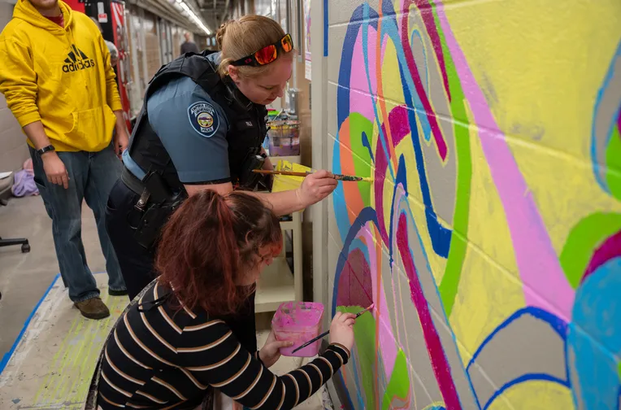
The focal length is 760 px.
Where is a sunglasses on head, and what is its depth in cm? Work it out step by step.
Location: (267, 53)
Edges: (231, 64), (293, 41)
Span in the image = √((293 − 231)² + (64 − 41)²) = 66 px
Actual span ≈ 17.2 cm
Depth = focal length × actual span / span in the image = 760 × 17.2 / 66 = 198.1 cm
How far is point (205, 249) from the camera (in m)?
1.681
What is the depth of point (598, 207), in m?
1.192
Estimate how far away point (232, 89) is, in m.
2.086
